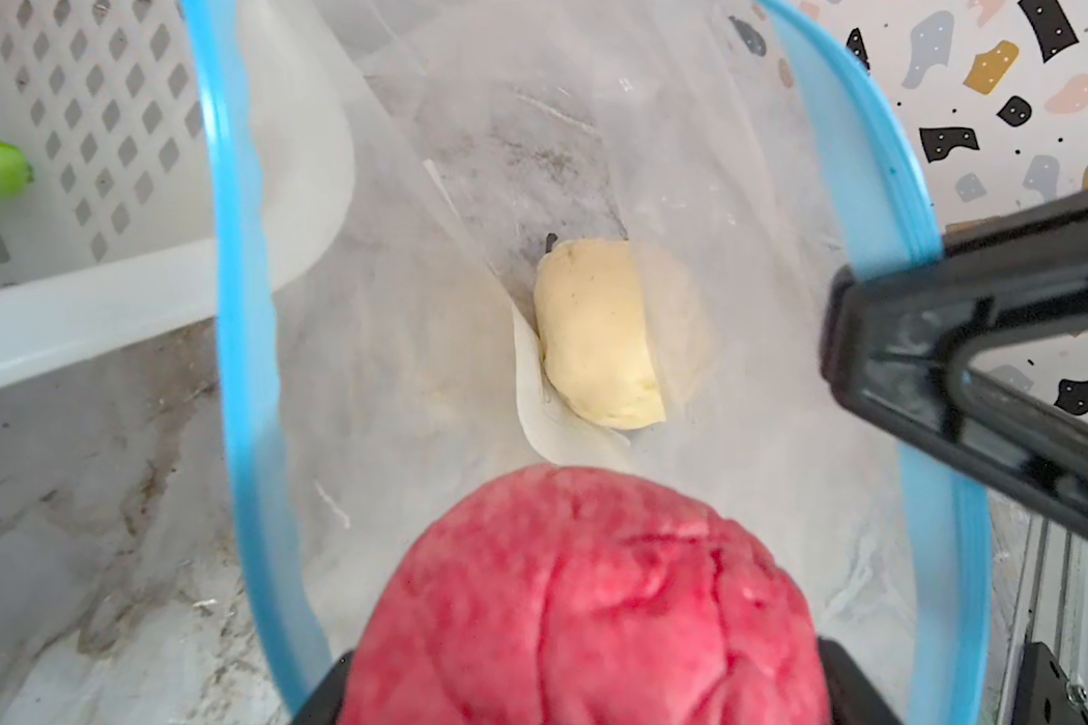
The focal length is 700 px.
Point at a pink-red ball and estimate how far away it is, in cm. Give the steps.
Pixel: (588, 629)
Opposite edges: (350, 674), (824, 674)
Apparent span = 824 - 350 = 474 px
True span ≈ 4.9 cm
Distance from the camera = focal length · true span / apparent span = 700 · 4.9 / 474 = 7.2 cm
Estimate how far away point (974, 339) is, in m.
0.088
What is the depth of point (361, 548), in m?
0.224
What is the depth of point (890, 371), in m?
0.090
